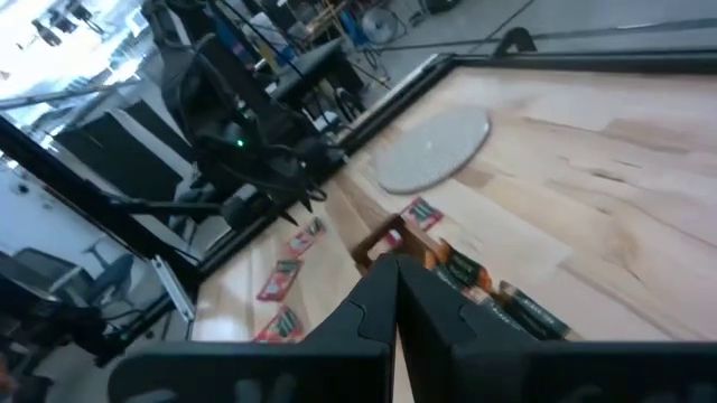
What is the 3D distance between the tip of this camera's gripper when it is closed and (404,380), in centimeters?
25.3

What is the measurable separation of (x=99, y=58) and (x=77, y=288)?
102.87 inches

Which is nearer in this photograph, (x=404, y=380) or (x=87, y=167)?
(x=404, y=380)

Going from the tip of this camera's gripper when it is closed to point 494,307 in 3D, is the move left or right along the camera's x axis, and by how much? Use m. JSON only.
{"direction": "right", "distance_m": 0.077}

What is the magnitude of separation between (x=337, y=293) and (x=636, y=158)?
35.2 cm

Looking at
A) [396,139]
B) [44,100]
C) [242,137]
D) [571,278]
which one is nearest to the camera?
[571,278]

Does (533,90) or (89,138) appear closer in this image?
(533,90)

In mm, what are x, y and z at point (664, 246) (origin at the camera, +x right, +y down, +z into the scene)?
(227, 32, 268)

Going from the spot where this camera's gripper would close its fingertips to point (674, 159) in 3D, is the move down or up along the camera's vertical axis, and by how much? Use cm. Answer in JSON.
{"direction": "up", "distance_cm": 5.7}

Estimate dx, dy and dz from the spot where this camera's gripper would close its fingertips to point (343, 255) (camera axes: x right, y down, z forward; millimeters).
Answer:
(-35, 56, 413)

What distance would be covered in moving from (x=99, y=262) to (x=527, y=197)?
4044 mm

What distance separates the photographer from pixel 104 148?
366.1cm

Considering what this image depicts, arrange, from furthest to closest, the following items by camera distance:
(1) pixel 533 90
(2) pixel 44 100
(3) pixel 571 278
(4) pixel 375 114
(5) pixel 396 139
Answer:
(2) pixel 44 100 → (4) pixel 375 114 → (5) pixel 396 139 → (1) pixel 533 90 → (3) pixel 571 278

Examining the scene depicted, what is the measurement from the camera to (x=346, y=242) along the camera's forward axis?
54.0 cm

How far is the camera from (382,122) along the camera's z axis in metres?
0.772

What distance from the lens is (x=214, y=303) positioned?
2.172 feet

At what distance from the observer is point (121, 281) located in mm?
3060

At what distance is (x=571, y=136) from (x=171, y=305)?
793 millimetres

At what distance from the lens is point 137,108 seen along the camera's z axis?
3.902 m

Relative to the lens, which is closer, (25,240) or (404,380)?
(404,380)

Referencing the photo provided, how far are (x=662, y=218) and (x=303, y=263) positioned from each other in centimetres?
44.4

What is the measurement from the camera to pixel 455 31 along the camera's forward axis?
3.731 m

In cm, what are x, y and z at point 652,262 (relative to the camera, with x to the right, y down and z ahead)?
(21.6, 4.3, 26.6)

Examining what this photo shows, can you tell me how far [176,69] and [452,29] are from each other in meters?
3.968

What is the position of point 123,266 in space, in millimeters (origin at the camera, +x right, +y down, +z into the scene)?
(-2030, 542, 3102)

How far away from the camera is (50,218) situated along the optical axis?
3.490 meters

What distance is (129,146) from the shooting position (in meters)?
3.767
